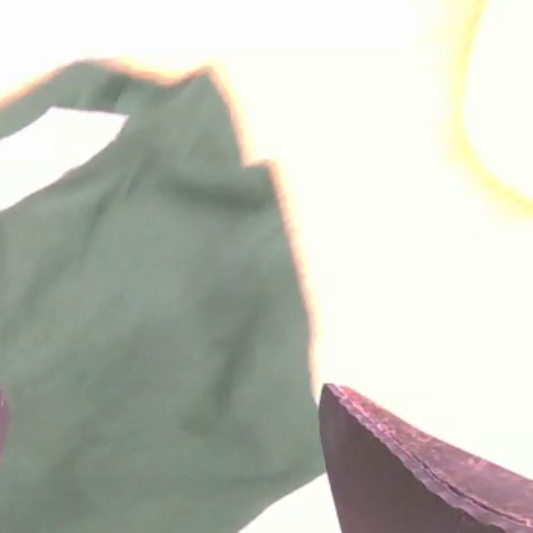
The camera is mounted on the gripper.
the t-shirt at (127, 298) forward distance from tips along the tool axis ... 14.1 centimeters.
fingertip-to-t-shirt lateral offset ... Left: 2.5 centimeters.
